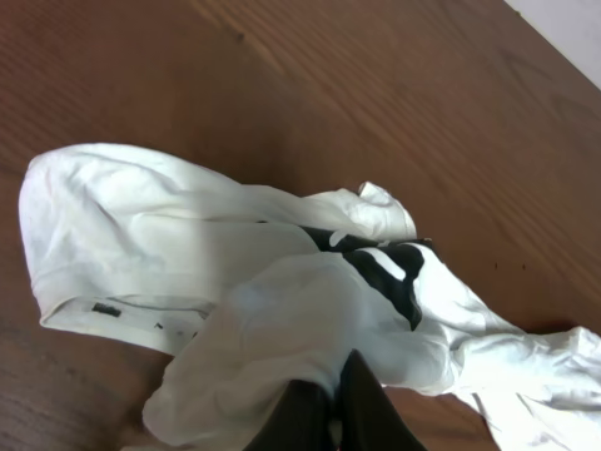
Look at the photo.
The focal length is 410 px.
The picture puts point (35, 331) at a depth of 22 cm.
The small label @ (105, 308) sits 23 cm from the camera.
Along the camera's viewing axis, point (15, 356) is 22 cm out.
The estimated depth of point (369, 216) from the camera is 32 cm.
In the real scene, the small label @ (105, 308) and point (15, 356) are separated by 5 cm, point to point.
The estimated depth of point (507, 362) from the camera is 30 cm.
